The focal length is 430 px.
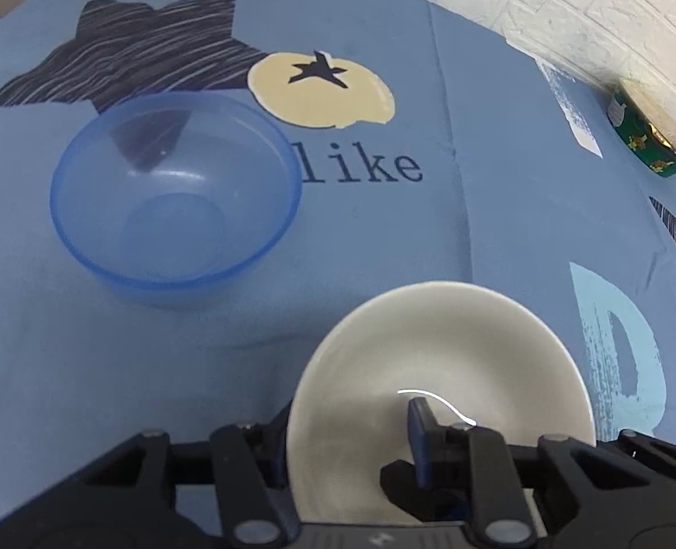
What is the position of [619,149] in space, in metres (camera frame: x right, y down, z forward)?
(0.332, -0.158, 0.419)

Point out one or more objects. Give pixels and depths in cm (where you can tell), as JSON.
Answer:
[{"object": "green tin", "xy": [653, 137], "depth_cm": 39.2}, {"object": "white bowl", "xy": [446, 346], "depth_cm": 16.1}, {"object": "clear blue bowl", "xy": [176, 191]}]

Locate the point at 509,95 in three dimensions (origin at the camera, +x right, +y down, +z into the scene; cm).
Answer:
(16.3, -18.0, 37.2)

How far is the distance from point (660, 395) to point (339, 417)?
0.825 feet

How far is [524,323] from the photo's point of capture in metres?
0.157

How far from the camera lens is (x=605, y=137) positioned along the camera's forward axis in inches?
16.48

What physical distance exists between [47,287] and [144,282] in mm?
71

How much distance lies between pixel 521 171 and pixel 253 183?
0.694ft

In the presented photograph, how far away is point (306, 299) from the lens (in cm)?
19.4

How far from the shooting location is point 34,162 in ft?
0.605

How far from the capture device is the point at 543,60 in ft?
1.565

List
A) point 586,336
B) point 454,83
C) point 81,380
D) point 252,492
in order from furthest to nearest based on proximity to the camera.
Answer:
point 454,83 > point 586,336 > point 81,380 > point 252,492

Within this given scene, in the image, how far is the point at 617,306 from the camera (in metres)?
0.263

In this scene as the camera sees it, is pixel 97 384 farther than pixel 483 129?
No

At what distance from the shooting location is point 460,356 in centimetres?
16.2

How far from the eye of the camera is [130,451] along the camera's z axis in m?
0.084

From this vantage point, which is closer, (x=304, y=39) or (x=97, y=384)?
(x=97, y=384)

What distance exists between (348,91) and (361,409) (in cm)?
22.7
